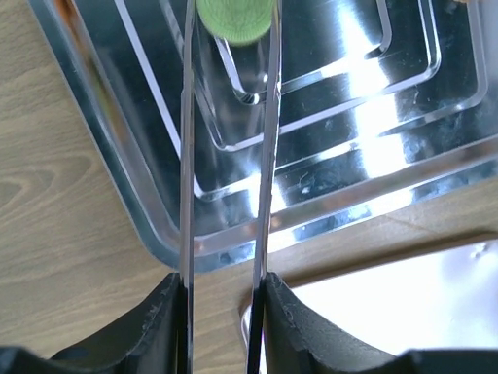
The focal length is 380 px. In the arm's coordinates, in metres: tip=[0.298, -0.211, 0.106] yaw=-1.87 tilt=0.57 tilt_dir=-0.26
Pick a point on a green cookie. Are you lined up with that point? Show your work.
Green cookie: pixel (239, 21)
Going straight down, the gripper lands at: (227, 217)
Gap right in the image ≈ 0.007 m
Gap up in the image ≈ 0.108 m
Image right, in the arm's axes = (cos(yaw), sin(yaw)) = (cos(-1.87), sin(-1.87)) = (-0.295, -0.956)
Image up, in the arm's axes = (-sin(yaw), cos(yaw)) = (0.956, -0.295)
Move = gap right × image right + gap up × image up = 0.007 × (-0.295, -0.956) + 0.108 × (0.956, -0.295) = (0.101, -0.039) m
Goal = tip + move = (0.298, -0.211) + (0.101, -0.039) = (0.399, -0.250) m
Length of the move = √(0.101² + (-0.039)²) = 0.108 m
Lined up (within 0.02 m)? 0.108 ≥ 0.02, so no
